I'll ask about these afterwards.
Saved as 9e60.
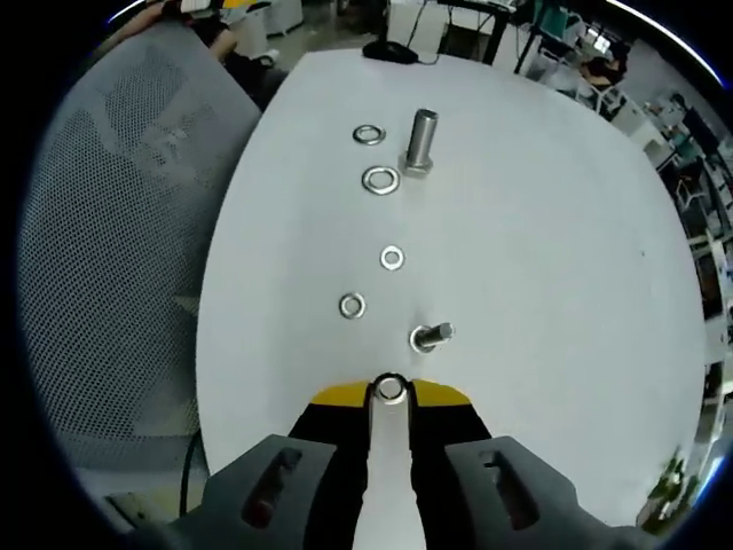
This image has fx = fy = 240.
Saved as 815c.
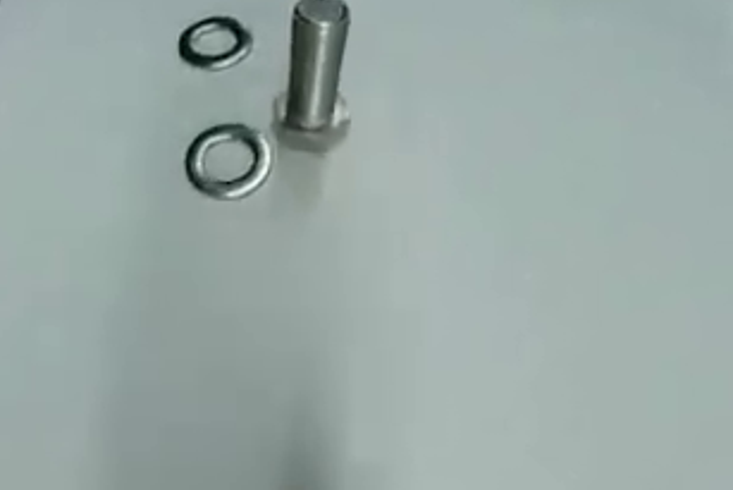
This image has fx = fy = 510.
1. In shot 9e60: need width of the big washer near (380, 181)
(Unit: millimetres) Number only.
35
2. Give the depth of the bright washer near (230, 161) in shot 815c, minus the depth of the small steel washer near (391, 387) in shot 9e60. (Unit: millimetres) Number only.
80
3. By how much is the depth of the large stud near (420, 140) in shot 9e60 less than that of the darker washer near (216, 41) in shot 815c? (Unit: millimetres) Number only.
42
